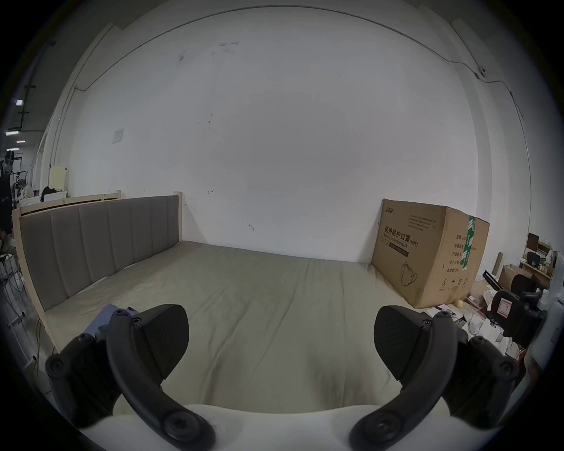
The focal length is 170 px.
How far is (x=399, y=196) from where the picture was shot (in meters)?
1.069

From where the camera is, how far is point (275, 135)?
1.045 m

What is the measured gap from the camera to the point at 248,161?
1.088 metres

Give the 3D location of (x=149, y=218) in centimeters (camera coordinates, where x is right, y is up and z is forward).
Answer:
(-80.5, 4.7, 80.8)

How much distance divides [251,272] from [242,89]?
132.0 cm

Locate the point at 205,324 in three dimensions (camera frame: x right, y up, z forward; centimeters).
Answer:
(-24.5, -31.5, 43.6)

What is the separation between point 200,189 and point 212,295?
0.843 metres

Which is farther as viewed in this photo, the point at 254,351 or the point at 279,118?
the point at 279,118

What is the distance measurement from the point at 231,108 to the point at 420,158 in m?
1.558

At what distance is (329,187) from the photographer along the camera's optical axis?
109.3 cm

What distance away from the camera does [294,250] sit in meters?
1.185

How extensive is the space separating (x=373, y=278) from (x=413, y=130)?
1.244 metres

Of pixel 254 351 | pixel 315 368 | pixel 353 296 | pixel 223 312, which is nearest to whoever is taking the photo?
pixel 315 368

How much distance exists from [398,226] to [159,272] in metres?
1.355

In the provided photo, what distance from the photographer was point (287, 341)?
1.394 ft

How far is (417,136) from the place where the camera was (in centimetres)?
95.7

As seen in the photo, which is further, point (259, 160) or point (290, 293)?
point (259, 160)

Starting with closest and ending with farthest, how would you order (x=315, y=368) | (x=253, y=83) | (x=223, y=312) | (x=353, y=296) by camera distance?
(x=315, y=368) < (x=223, y=312) < (x=353, y=296) < (x=253, y=83)

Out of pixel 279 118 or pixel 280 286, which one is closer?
pixel 280 286

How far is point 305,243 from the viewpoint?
1.173 m

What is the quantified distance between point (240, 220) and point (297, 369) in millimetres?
996

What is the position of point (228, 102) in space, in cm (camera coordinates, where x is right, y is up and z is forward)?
(-40.8, 94.7, 100.6)

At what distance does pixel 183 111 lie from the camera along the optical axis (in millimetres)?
1021
